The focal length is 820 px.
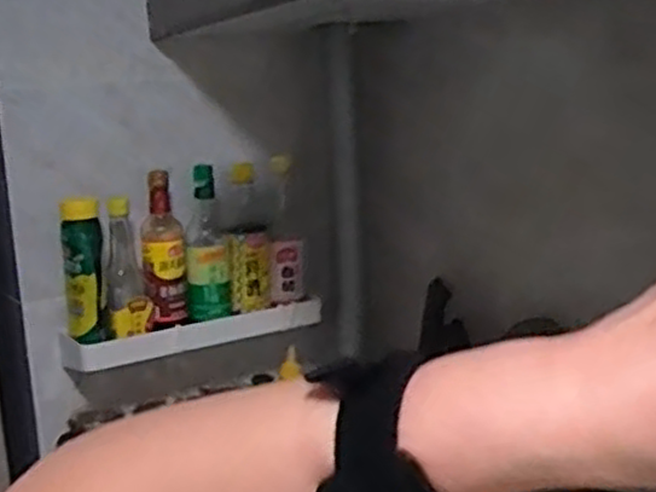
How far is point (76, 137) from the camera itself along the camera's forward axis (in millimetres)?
1185

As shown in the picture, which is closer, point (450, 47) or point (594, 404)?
point (594, 404)

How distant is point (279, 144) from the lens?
125.9 centimetres

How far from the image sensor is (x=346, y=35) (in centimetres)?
119.3

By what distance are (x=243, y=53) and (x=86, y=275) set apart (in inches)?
15.65

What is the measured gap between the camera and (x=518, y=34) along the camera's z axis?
114.5 centimetres

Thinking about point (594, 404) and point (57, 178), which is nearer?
point (594, 404)

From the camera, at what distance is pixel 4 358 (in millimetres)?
1121

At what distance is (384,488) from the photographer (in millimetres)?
262

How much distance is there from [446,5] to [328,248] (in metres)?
0.405

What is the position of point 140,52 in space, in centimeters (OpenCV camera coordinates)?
(-27.9, -28.9, 119.6)

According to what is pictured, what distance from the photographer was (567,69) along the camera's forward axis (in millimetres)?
1133

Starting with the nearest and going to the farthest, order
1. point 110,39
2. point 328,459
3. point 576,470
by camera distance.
point 576,470
point 328,459
point 110,39

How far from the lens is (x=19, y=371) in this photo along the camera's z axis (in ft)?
3.841

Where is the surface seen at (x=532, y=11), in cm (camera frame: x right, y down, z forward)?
(25.9, -30.3, 110.8)

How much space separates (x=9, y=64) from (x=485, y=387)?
0.990m

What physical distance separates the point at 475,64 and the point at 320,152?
256 mm

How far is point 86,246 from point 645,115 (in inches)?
28.77

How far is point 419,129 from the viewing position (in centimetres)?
125.8

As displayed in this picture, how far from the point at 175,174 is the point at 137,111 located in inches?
5.95

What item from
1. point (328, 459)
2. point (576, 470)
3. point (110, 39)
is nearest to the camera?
point (576, 470)

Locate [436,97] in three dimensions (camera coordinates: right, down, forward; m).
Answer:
(0.156, -0.218, 1.235)

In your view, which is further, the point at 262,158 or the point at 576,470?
the point at 262,158
